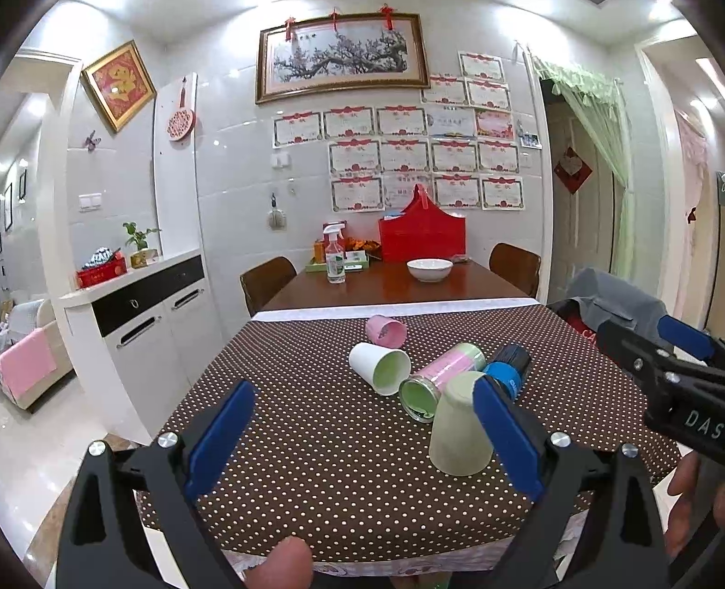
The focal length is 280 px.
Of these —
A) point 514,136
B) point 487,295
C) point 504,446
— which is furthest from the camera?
point 514,136

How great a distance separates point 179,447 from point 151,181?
2.041 m

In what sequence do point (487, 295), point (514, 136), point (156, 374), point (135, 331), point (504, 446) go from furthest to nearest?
point (514, 136) > point (156, 374) > point (135, 331) > point (487, 295) > point (504, 446)

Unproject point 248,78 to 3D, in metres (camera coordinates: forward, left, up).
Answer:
(1.236, 0.682, 1.302)

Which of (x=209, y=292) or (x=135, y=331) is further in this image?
(x=209, y=292)

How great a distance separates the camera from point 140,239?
117.9 centimetres

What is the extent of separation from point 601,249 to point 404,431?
7.887 feet

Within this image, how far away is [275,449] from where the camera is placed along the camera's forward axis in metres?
0.319

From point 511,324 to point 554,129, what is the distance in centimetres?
243.3

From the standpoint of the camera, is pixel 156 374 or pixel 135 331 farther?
pixel 156 374

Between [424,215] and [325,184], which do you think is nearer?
[424,215]

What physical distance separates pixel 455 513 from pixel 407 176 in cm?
148.5

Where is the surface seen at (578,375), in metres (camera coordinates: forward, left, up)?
(0.386, -0.388, -0.143)

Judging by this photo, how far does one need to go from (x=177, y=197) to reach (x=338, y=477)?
5.982 feet

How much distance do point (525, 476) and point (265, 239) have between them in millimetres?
1641

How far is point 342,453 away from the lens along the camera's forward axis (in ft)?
1.026

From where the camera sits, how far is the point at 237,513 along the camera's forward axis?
0.216 meters

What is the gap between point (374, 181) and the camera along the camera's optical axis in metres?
1.436

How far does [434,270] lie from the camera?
958 mm

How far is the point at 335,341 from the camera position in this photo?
612 mm

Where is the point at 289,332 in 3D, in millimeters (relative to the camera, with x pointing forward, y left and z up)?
(669, 176, -91)

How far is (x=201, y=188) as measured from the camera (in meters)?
1.449

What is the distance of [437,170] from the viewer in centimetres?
140.3
